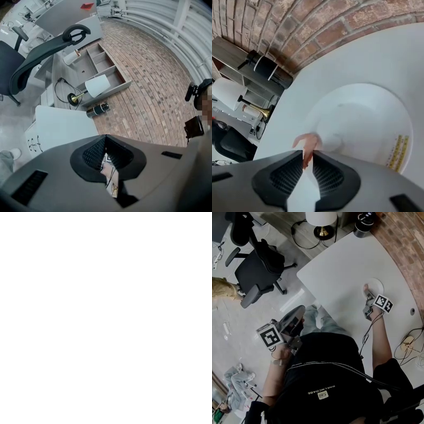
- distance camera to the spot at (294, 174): 77mm
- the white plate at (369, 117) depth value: 90mm
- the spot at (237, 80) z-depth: 442mm
